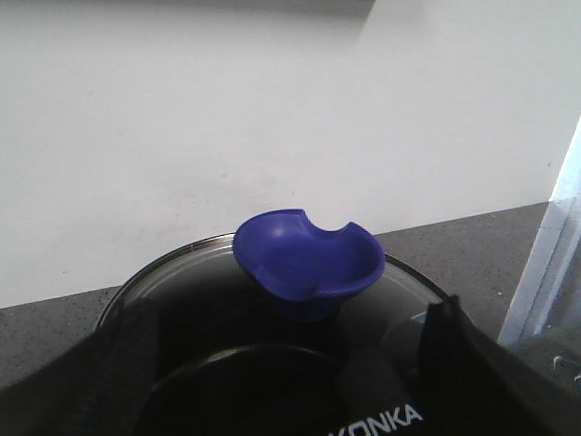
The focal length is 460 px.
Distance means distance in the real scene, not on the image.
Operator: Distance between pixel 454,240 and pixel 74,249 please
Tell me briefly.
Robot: approx 430mm
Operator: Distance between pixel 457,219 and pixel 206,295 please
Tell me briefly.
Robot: approx 488mm
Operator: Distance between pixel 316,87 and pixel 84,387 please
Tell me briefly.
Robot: approx 416mm
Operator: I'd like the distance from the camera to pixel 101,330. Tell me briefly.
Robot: It's 92mm away.
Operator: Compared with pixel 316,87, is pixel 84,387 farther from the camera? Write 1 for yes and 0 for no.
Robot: 0
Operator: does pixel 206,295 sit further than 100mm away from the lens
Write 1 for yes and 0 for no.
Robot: 1
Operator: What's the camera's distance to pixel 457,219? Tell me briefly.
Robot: That's 638mm.
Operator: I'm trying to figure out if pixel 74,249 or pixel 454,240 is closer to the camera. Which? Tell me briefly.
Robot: It's pixel 74,249.
